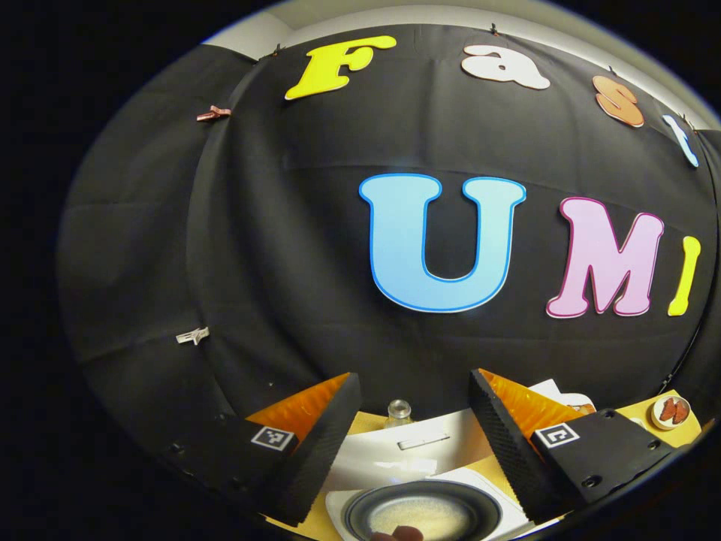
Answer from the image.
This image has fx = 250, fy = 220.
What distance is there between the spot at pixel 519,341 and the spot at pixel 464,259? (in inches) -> 9.3
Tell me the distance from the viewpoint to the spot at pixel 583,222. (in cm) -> 31.7
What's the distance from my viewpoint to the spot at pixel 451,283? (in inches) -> 17.0
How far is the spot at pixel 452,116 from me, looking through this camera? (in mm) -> 373
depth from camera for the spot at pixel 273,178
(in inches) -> 19.9
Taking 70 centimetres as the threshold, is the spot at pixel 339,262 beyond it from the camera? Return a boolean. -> False
